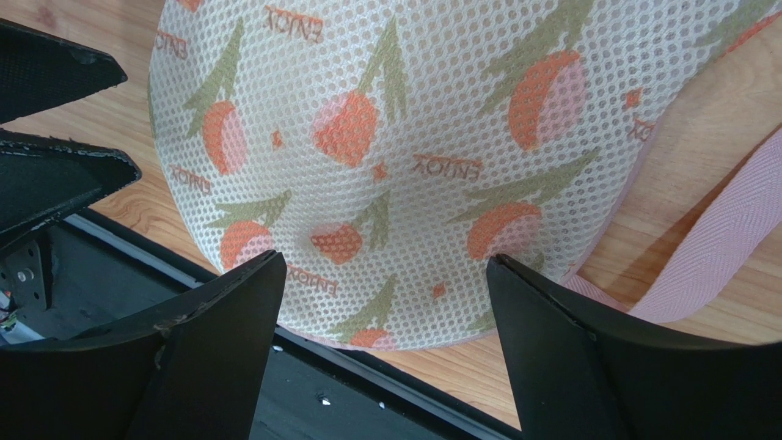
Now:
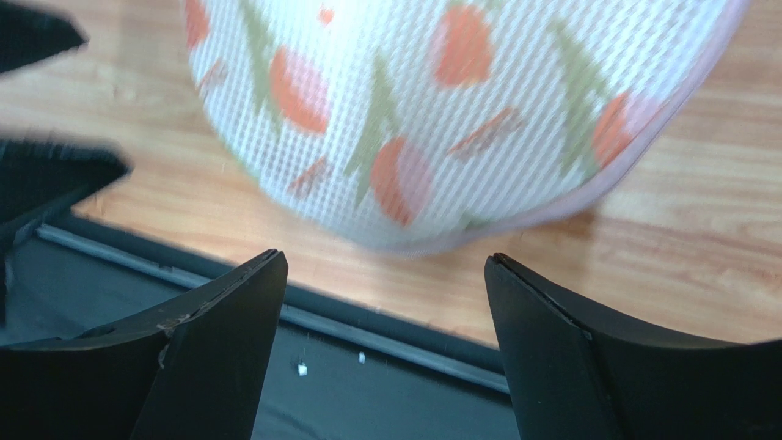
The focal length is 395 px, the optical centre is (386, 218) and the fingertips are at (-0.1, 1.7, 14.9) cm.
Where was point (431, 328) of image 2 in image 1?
[449, 395]
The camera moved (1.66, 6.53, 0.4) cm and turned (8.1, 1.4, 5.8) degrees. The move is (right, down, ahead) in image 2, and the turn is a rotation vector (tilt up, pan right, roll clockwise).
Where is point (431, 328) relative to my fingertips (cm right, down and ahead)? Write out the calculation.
Match in image 1: (449, 395)
Lens distortion: small
Corrected for the turn = (449, 395) rotated by (-8.1, -1.4, -5.8) degrees = (465, 458)
Shift in y = 458 - 328 = 130 px
Pixels from centre = 458 - 218 = 240 px
Depth = (focal length * move down - pixels from centre * move ahead) / shift = (395 * 6.53 - 240 * 0.4) / 130 = (2579.35 - 96) / 130 = 2483.35 / 130 = 19.1 cm
Right of the camera = (x - centre x) * depth / focal length = (431 - 386) * 19.1 / 395 = 2.2 cm
Down from the camera = (y - centre y) * depth / focal length = (328 - 218) * 19.1 / 395 = 5.3 cm
From the fingertips = (right, down, depth) - fingertips = (2.2, 5.3, 19.1) - (-0.1, 1.7, 14.9) = (2.3, 3.6, 4.2) cm
Is that point where the fingertips would close? no
